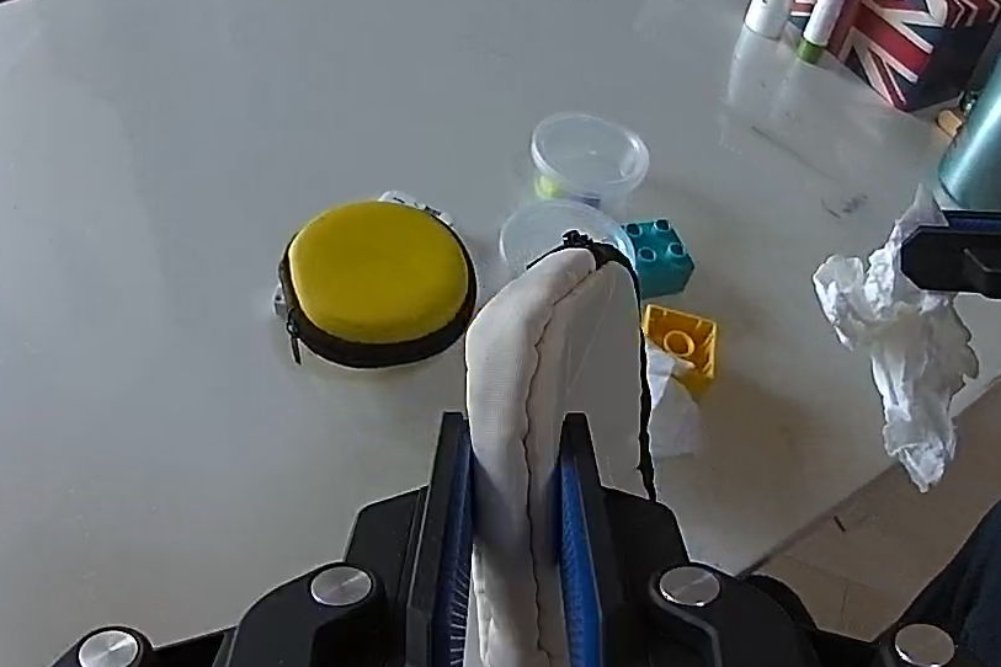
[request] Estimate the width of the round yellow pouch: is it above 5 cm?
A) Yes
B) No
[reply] A
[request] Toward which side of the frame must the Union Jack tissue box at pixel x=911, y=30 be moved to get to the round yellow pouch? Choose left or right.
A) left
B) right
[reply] A
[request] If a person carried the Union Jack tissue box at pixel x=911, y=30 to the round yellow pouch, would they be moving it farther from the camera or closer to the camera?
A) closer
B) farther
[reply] A
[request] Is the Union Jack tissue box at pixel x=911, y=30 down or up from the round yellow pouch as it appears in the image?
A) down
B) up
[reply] B
